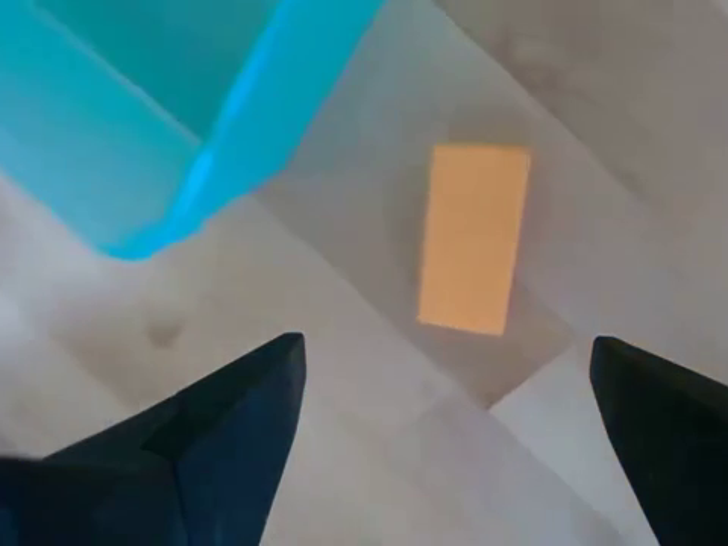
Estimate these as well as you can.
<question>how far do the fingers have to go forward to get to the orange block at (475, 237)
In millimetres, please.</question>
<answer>59 mm.</answer>
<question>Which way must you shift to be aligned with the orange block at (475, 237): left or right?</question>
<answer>Right.</answer>
